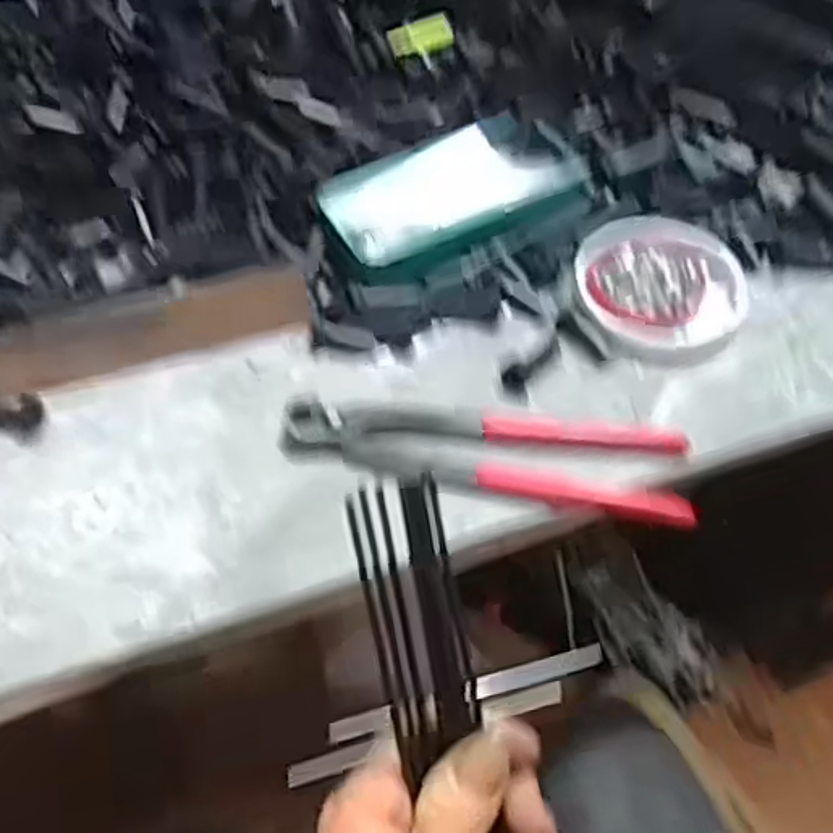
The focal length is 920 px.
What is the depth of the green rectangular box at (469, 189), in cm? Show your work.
Opposite edges: (345, 258), (586, 162)
Physical span ≈ 15.5 cm
Span in the image = √((586 − 345)² + (258 − 162)²) = 259 px
Distance from the camera = focal length × physical span ÷ span in the image = 920 × 15.5 ÷ 259 = 55.1 cm
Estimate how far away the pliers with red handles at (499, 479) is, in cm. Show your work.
Opposite edges: (281, 448), (688, 503)
Physical span ≈ 20.3 cm
Span in the image = √((688 − 281)² + (503 − 448)²) = 411 px
Distance from the camera = focal length × physical span ÷ span in the image = 920 × 20.3 ÷ 411 = 45.4 cm
